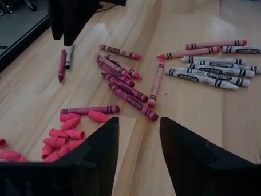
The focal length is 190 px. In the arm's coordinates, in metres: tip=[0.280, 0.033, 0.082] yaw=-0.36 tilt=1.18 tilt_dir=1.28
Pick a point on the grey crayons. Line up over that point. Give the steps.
Grey crayons: pixel (214, 70)
Spot straight below the gripper: (152, 185)
Offset right in the image ~ 0.099 m
Offset up in the image ~ 0.134 m
Image right, in the arm's axes = (cos(yaw), sin(yaw)) = (cos(-0.36), sin(-0.36)) = (0.936, -0.352)
Image up, in the arm's axes = (-sin(yaw), cos(yaw)) = (0.352, 0.936)
Move = offset right * image right + offset up * image up = 0.099 * (0.936, -0.352) + 0.134 * (0.352, 0.936) = (0.140, 0.091) m
Goal = tip + move = (0.280, 0.033) + (0.140, 0.091) = (0.420, 0.124) m
Length of the move = sqrt(0.140**2 + 0.091**2) = 0.167 m
Lined up to begin with (within 0.02 m)? 0.167 >= 0.02, so no
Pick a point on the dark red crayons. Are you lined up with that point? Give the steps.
Dark red crayons: pixel (122, 83)
Spot straight below the gripper: (152, 185)
Offset right in the image ~ -0.024 m
Offset up in the image ~ 0.132 m
Image right, in the arm's axes = (cos(yaw), sin(yaw)) = (cos(-0.36), sin(-0.36)) = (0.936, -0.352)
Image up, in the arm's axes = (-sin(yaw), cos(yaw)) = (0.352, 0.936)
Move = offset right * image right + offset up * image up = -0.024 * (0.936, -0.352) + 0.132 * (0.352, 0.936) = (0.024, 0.132) m
Goal = tip + move = (0.280, 0.033) + (0.024, 0.132) = (0.304, 0.165) m
Length of the move = sqrt(0.024**2 + 0.132**2) = 0.134 m
Lined up (within 0.02 m)? 0.134 >= 0.02, so no
